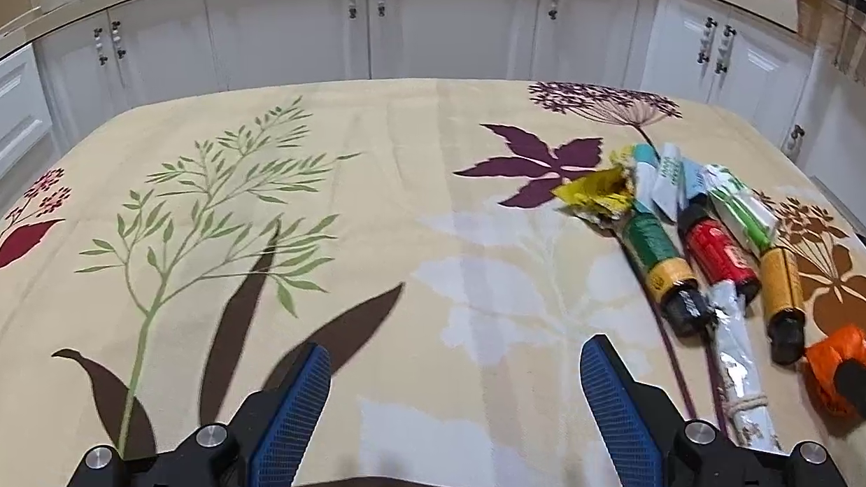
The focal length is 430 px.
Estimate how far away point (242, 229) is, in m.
0.23
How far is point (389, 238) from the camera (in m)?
0.23
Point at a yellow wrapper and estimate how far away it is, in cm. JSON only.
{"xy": [601, 194], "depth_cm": 24.9}
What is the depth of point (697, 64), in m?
0.87
